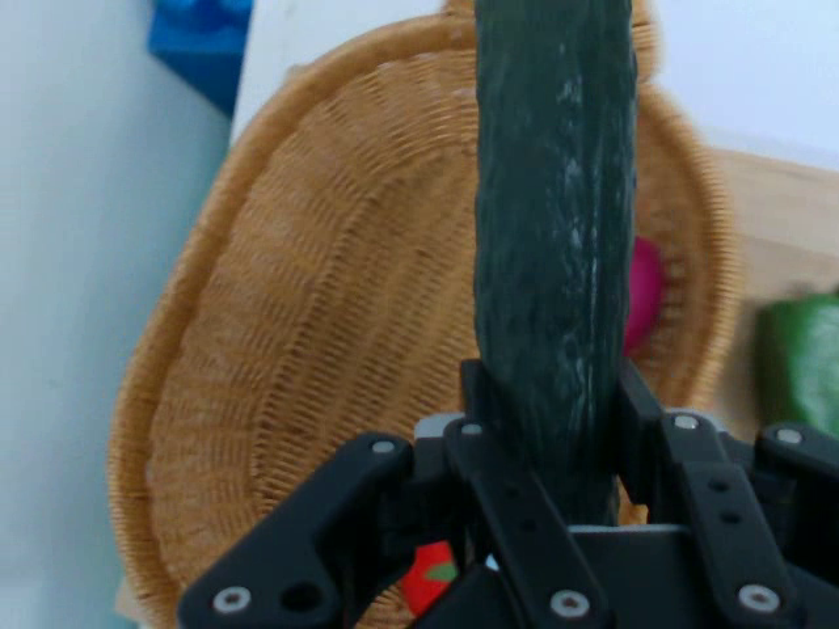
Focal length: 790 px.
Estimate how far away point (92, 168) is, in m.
0.642
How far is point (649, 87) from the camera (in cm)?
37.4
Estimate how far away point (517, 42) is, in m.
0.164
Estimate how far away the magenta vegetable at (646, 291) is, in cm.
40.3
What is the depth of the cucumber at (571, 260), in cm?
17.0
